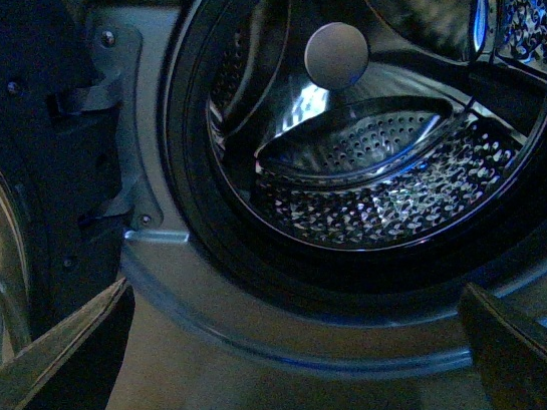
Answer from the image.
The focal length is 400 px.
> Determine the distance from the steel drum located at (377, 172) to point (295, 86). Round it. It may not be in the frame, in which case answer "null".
Approx. 0.23 m.
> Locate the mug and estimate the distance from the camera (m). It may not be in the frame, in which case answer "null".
null
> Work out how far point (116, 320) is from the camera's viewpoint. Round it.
Approx. 0.08 m.
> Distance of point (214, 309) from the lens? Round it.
Approx. 0.39 m.
